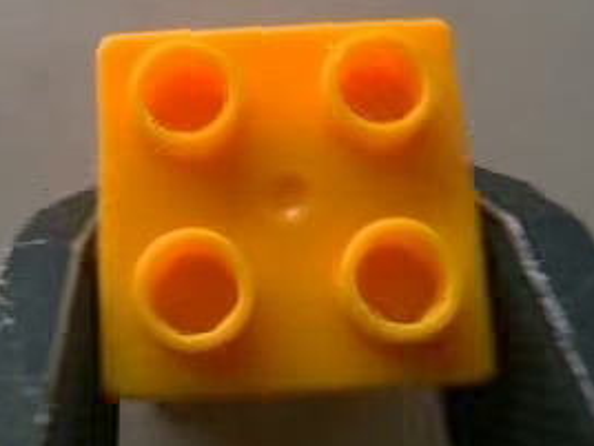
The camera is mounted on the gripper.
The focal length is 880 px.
Q1. What depth would a depth sensor at the camera report for the yellow brick near (284, 205)?
A1. Roughly 80 millimetres from the viewpoint.

Q2. how far away is the spot at (41, 433) from the camera in this shot
A2. The camera is 61 millimetres from the spot at (41, 433).

Q3. Depth of the spot at (293, 160) from the viewer?
A3. Around 81 millimetres.

Q4. which of the spot at (497, 18) and the spot at (149, 145) does the camera see from farther away
A4. I think the spot at (497, 18).

Q5. depth check: the spot at (12, 29) vs the spot at (402, 311), which is farther
A5. The spot at (12, 29) is the more distant one.

Q6. How far away does the spot at (169, 1) sit from the point where this was shot?
A6. It's about 119 millimetres away.

